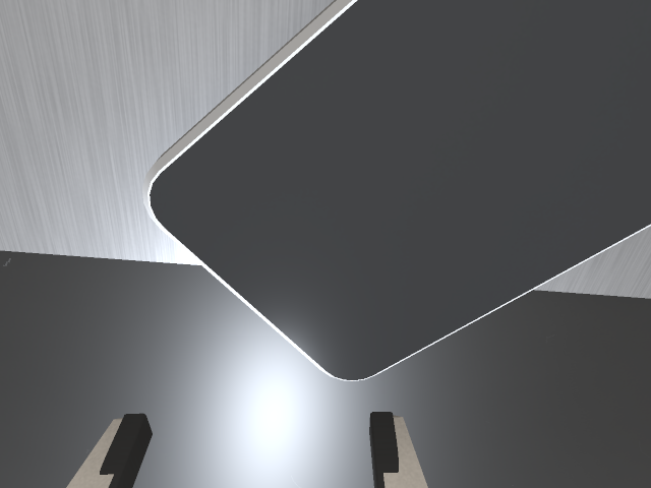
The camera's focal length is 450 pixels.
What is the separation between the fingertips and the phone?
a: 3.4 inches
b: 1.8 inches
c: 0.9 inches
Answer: a
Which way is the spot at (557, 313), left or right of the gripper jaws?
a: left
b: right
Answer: b
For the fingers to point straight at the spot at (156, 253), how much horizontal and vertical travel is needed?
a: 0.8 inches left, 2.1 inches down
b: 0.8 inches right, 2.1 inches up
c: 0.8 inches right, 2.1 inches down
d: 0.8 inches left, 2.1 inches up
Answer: d
